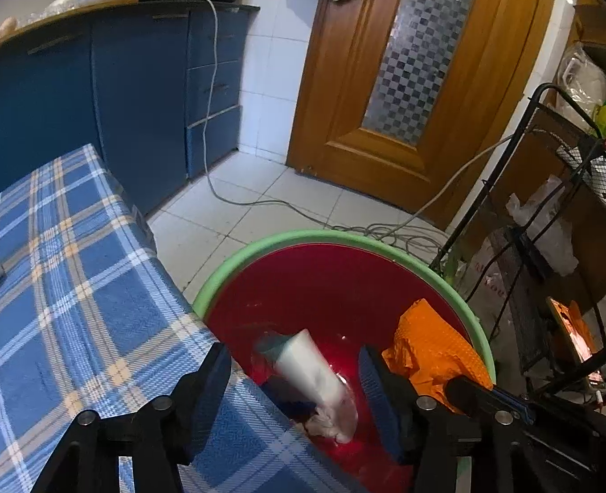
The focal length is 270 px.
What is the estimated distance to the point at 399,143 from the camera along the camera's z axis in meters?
1.067

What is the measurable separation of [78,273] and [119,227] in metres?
0.051

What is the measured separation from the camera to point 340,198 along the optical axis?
125.4cm

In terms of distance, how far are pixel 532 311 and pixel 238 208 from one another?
102.1 cm

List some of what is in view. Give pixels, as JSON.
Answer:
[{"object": "blue plaid table", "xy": [58, 284]}, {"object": "black wire rack", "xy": [520, 242]}, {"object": "white medicine box", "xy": [308, 374]}]

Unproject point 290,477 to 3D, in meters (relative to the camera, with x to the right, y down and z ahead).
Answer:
(-0.005, 0.108, 0.096)

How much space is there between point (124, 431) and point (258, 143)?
4.674 ft

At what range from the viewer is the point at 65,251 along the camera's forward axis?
15.8 centimetres

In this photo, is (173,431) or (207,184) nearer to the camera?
(173,431)

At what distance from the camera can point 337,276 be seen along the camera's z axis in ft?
0.926

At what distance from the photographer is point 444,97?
876 mm

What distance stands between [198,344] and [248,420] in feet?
0.164

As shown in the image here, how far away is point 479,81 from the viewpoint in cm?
77.2

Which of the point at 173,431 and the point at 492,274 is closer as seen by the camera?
the point at 173,431

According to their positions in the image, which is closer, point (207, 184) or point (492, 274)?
point (492, 274)

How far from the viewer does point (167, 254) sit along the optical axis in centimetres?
86.2

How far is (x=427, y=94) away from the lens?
0.900m

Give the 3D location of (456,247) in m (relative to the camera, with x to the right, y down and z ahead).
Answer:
(0.366, -0.005, 0.582)
